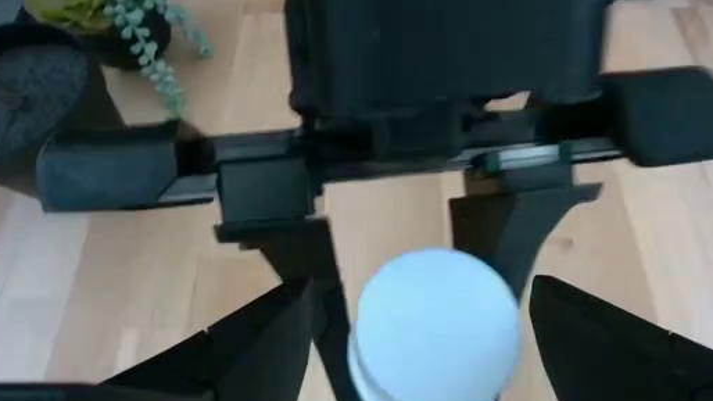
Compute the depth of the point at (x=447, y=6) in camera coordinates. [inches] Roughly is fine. Roughly 3 inches.
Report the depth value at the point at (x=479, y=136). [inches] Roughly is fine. Roughly 5 inches.
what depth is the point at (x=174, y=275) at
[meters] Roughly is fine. Roughly 0.33 meters.
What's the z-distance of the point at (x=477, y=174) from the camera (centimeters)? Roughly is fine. Roughly 14 centimeters.
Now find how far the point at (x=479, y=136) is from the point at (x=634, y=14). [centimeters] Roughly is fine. Roughly 39 centimeters.
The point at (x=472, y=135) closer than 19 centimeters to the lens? Yes.
